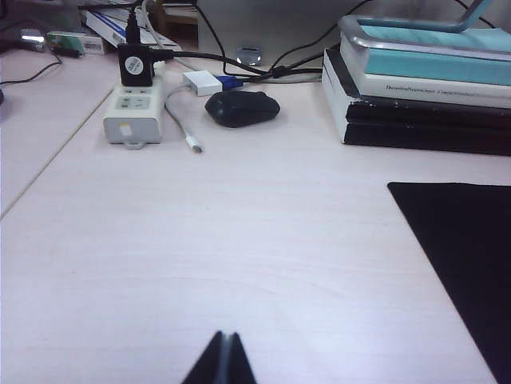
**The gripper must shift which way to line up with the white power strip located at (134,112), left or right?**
Left!

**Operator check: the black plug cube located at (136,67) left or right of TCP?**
I'd say left.

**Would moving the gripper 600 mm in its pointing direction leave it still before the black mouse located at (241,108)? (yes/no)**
no

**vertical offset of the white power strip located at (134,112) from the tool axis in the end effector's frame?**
Move the gripper 3.3 cm down.

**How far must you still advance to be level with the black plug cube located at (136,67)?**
38.0 cm.

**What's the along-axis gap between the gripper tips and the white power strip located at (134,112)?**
It's 31.2 cm.

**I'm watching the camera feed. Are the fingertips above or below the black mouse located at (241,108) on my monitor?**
The fingertips appear below the black mouse located at (241,108) in the image.

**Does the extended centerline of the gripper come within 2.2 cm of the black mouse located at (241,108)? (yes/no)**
no

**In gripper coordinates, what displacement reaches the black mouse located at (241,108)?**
The gripper should go 2.0 cm left, 4.4 cm down and 37.0 cm forward.

